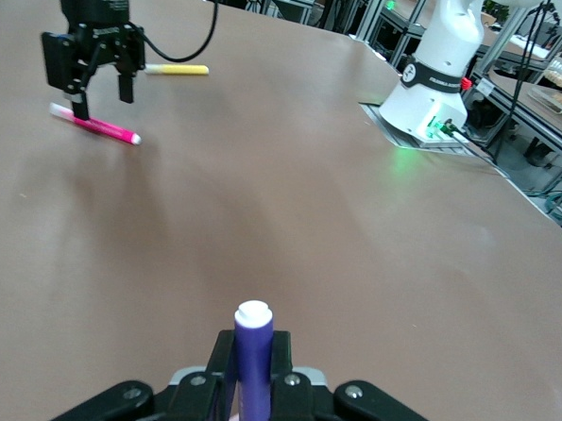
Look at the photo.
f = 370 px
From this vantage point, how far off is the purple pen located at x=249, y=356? 14.7 cm
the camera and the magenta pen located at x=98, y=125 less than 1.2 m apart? yes
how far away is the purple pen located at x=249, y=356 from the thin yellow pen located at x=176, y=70 72.5 cm
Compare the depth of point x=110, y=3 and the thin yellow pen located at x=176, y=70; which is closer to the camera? point x=110, y=3
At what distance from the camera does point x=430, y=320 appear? 44.4 cm
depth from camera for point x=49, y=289 33.8 cm
